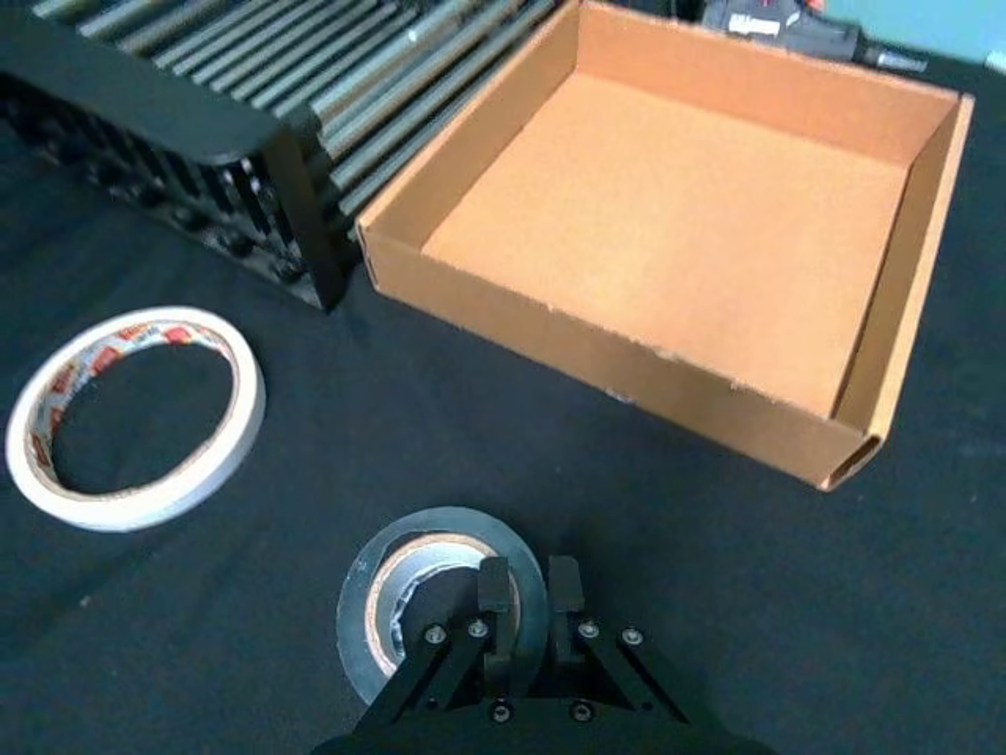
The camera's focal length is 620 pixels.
1. What's the minimum gripper opening that fits around the brown box at (686,216)? No need to be exact.
202 millimeters.
2. Between the white tape at (142,507) and the brown box at (686,216), which is at greater depth?
The brown box.
